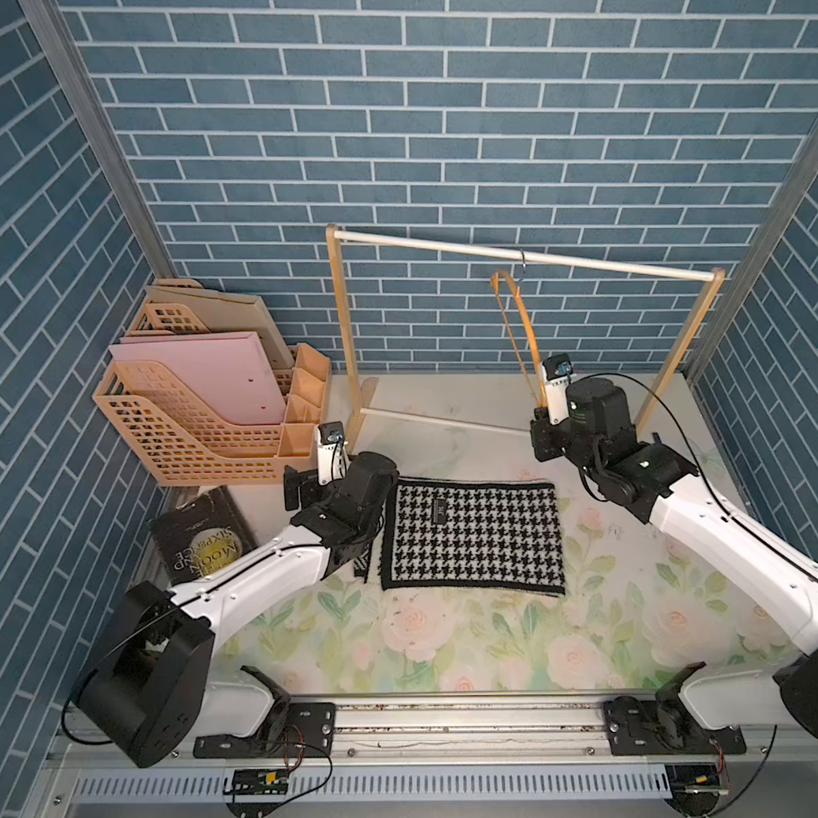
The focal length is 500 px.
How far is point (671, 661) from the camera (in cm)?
82.7
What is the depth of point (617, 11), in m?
0.716
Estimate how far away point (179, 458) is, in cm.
95.9
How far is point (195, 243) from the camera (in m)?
0.999
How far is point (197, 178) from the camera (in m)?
0.905
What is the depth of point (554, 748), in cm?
74.7
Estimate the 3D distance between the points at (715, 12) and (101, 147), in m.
0.973
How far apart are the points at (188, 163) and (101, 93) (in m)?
0.146
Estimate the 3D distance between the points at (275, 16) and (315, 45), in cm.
6.2
